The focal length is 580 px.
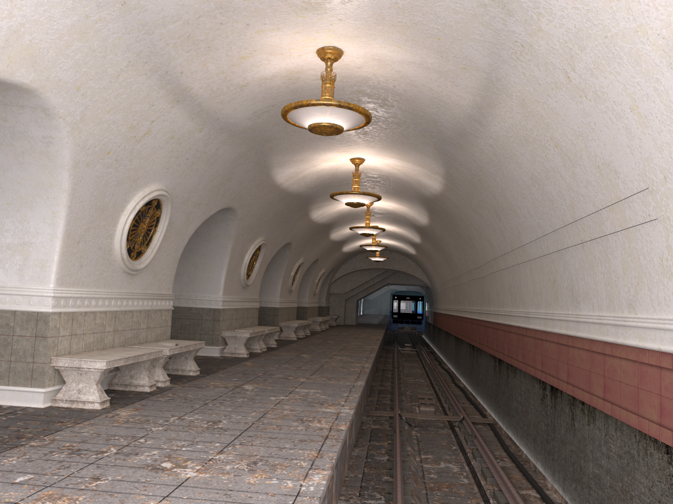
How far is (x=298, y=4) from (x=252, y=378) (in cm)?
549

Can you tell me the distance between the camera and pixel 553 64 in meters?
4.69

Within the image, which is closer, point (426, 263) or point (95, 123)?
point (95, 123)

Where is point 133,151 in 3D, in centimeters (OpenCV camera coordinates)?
(-232, -115, 667)

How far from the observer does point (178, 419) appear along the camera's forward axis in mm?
5733

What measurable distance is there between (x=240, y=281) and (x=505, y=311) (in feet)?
19.5

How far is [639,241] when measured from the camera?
15.5 feet

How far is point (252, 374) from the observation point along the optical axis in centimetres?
936

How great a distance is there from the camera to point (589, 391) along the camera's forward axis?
238 inches

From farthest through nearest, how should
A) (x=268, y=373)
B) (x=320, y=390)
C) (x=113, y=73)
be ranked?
(x=268, y=373), (x=320, y=390), (x=113, y=73)

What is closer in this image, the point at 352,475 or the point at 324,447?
the point at 324,447

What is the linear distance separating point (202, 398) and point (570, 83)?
5.20 metres

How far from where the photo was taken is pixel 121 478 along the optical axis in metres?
3.82

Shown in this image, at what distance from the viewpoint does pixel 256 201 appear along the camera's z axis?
1153 cm

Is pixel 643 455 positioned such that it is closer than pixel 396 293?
Yes

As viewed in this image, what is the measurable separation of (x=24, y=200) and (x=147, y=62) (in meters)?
1.96

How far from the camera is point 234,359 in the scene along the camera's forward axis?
448 inches

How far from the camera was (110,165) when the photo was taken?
6.43 metres

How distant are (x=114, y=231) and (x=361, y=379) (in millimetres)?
4472

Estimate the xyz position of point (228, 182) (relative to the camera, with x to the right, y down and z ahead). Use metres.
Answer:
(-1.79, -1.15, 9.64)

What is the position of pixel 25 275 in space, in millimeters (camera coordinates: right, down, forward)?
(-3264, 245, 6125)

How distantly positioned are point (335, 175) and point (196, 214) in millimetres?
4045

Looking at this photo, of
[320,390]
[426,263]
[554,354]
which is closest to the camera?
[554,354]
